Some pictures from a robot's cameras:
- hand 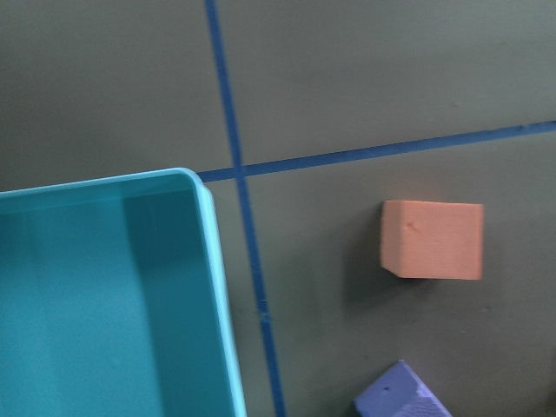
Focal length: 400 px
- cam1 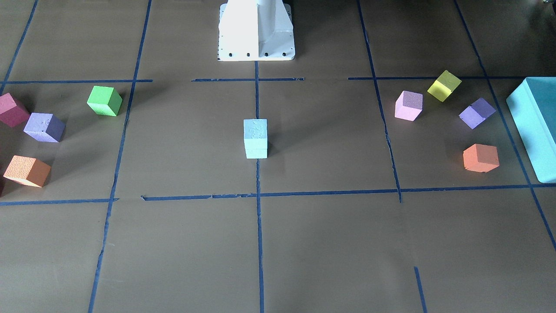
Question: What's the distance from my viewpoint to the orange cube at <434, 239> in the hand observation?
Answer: Roughly 30.9 cm

